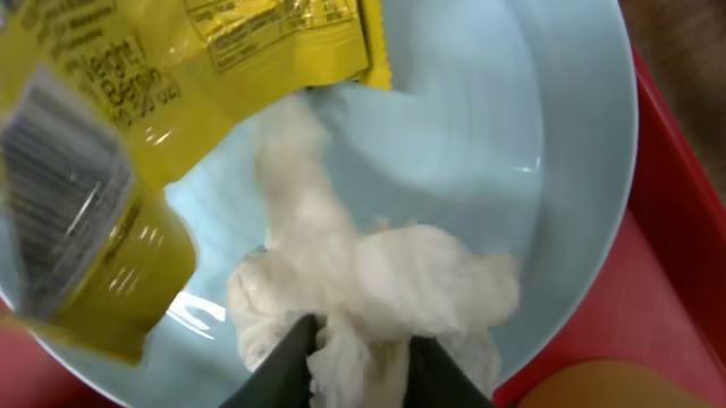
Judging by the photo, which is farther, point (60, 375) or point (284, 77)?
point (60, 375)

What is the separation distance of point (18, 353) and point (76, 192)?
0.316 ft

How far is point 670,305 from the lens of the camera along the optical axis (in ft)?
0.405

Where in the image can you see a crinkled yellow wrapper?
[126, 149]

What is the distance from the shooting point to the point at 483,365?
8.4 cm

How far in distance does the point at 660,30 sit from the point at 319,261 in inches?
5.78

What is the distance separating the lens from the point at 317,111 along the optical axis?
11.4 centimetres

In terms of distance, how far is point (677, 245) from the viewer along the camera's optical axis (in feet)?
0.384

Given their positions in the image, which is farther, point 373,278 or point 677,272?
point 677,272

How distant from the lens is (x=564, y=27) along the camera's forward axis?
0.109 metres

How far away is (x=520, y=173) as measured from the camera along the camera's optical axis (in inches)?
4.65

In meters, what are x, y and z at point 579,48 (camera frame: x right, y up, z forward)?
(0.063, 0.046, 0.107)

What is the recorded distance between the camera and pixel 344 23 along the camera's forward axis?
0.086m

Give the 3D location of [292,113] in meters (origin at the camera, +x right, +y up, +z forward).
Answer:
(-0.021, 0.027, 0.110)

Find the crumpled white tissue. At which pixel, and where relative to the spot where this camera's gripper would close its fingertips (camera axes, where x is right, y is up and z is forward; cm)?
[374, 288], offset (0.3, 1.5, -1.4)

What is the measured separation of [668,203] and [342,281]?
10.6 cm

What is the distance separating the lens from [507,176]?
0.119 meters

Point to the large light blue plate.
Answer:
(511,136)

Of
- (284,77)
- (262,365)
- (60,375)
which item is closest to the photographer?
(262,365)
